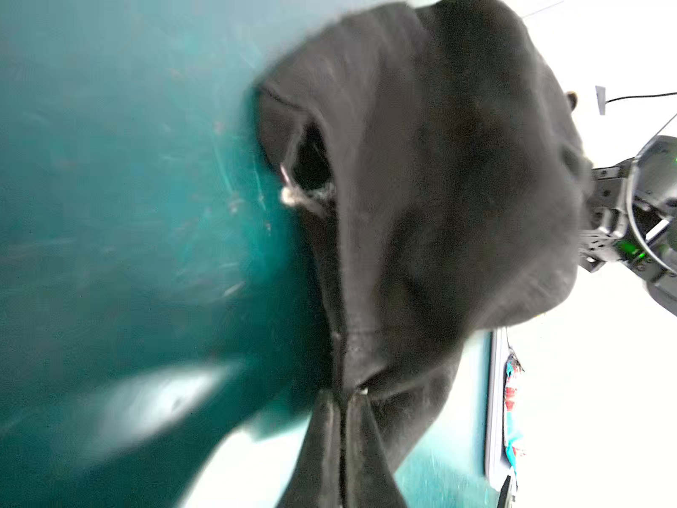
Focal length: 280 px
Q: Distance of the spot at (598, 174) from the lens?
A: Close to 0.301 m.
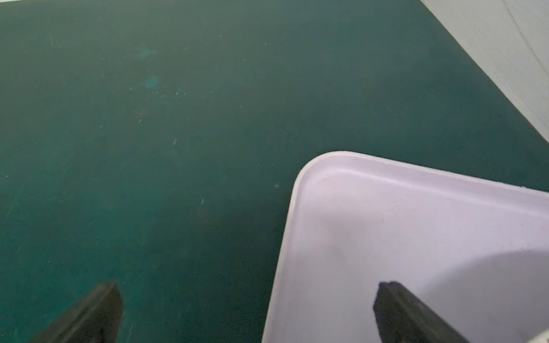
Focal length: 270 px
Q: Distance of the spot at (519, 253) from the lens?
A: Close to 0.171 m.
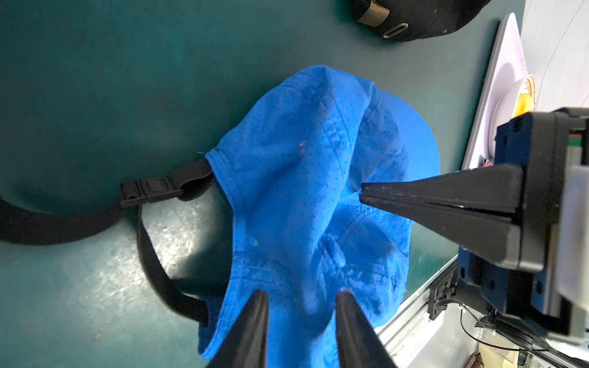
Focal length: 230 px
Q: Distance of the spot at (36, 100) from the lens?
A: Close to 0.099 m.
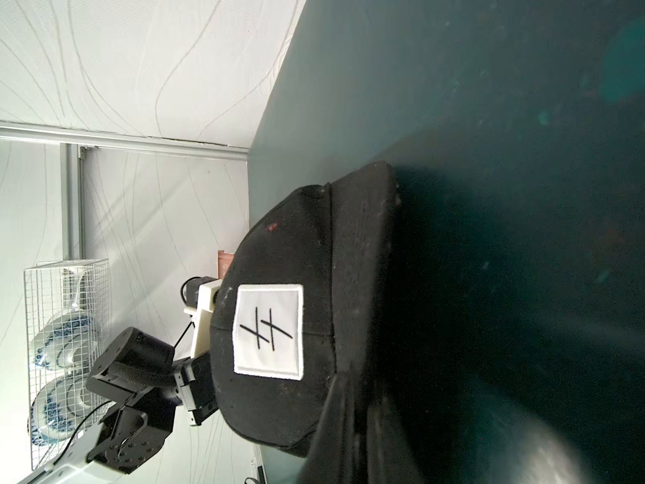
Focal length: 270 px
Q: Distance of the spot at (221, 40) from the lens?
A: Close to 0.406 m.
